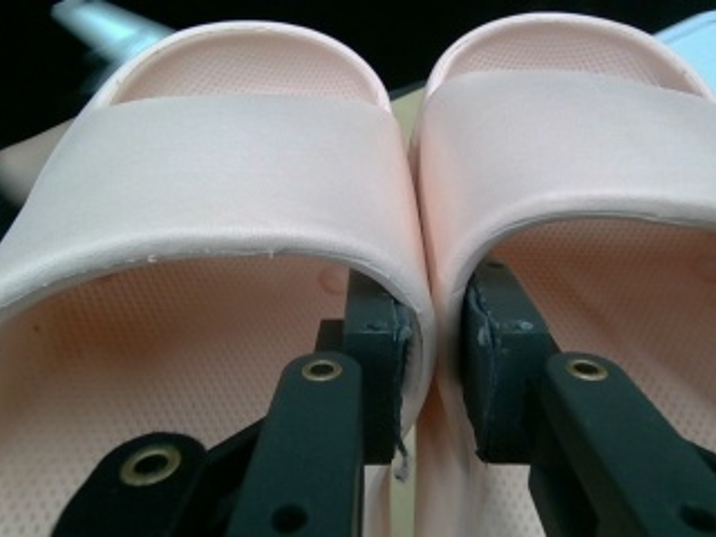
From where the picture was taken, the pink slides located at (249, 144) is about 0.097 metres away.
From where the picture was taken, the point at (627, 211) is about 0.080 metres away.
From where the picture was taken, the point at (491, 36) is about 0.162 metres away.
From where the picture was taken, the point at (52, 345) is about 0.124 metres away.
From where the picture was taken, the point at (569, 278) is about 0.168 metres away.
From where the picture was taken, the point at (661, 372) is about 0.140 metres away.
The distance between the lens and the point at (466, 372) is 0.086 metres.
